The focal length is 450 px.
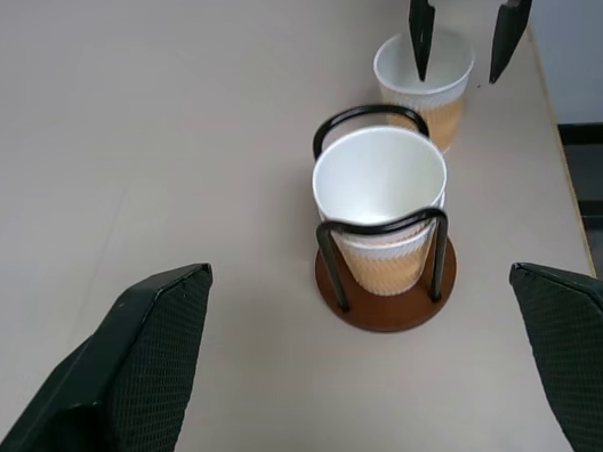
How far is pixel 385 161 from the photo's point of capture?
281 millimetres

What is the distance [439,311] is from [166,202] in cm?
26.1

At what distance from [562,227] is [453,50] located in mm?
158

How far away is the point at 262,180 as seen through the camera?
0.410 metres

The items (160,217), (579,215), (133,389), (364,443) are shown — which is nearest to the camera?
(133,389)

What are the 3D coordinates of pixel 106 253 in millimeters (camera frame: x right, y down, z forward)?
(-173, 25, 403)

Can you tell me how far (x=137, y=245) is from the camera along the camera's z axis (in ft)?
1.314

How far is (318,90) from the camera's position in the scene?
458mm

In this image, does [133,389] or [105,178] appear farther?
[105,178]

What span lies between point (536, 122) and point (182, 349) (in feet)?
1.298

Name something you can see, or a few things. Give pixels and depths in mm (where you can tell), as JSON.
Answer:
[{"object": "table", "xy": [120, 139], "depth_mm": 481}, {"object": "wire cup holder", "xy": [384, 295]}]

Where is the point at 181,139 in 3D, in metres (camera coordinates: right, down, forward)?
(-0.121, -0.087, 0.462)

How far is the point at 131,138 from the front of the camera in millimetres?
479

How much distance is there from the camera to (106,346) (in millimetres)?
65

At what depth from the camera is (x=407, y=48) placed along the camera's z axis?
35.5cm

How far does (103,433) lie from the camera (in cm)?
5.9

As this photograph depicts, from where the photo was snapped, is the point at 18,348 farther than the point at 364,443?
Yes

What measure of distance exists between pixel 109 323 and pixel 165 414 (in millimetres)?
19
